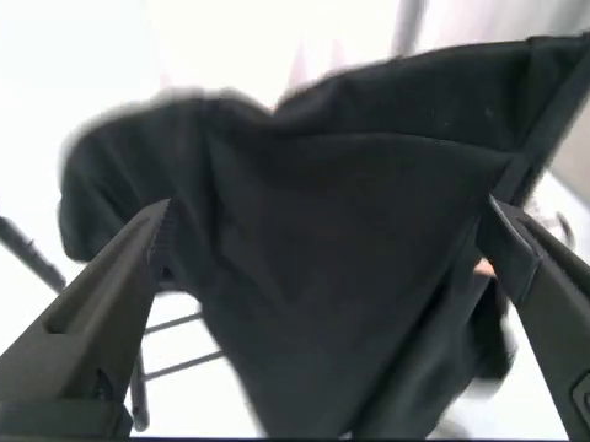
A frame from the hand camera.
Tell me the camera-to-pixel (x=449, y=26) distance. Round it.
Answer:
149 centimeters
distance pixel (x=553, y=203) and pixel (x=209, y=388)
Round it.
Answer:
139 centimeters
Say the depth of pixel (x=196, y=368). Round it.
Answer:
117 centimeters
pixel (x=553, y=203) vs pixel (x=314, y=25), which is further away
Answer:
Pixel (x=553, y=203)
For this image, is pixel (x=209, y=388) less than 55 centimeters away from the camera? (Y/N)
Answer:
N
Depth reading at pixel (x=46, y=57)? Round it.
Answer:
113 centimeters
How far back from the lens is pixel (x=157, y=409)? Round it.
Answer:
110 centimeters
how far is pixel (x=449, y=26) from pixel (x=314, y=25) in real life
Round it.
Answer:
57 centimeters
